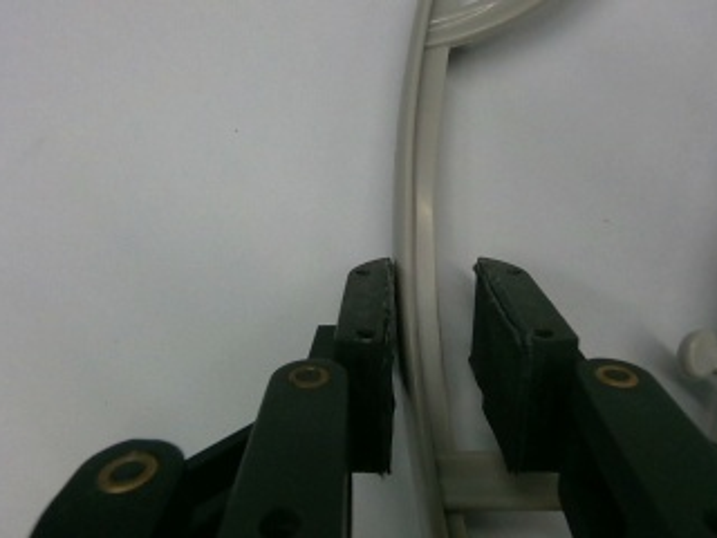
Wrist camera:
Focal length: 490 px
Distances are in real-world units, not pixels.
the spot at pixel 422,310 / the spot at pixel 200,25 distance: 10 cm.
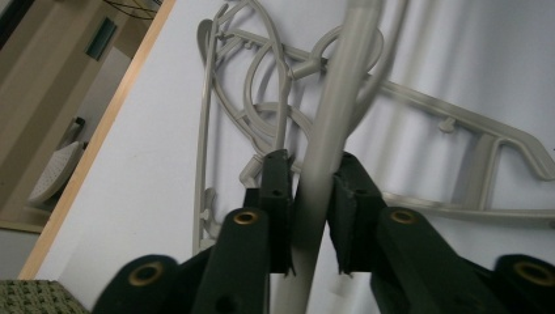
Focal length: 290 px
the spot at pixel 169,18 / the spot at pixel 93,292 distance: 42 cm.
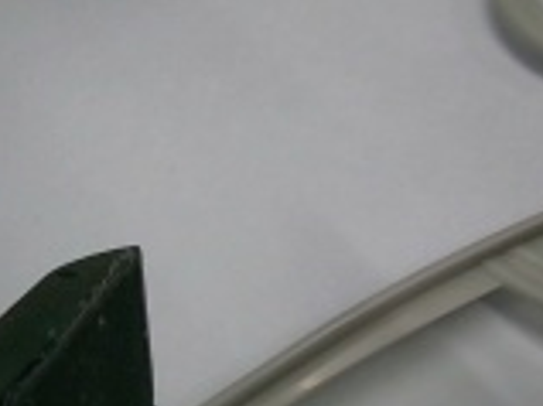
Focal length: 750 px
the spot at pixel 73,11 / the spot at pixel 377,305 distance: 12 cm.
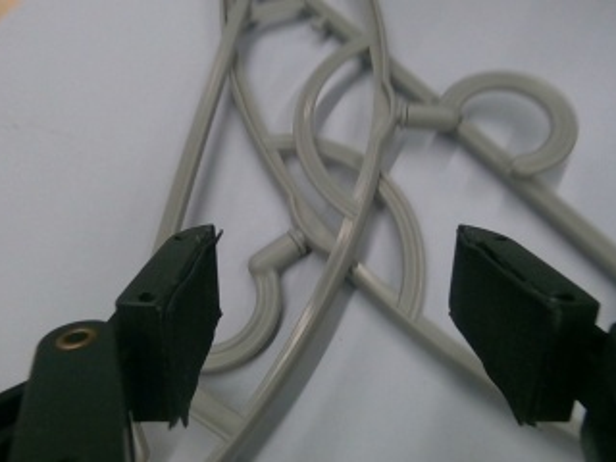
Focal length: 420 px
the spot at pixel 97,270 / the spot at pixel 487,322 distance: 19 cm.
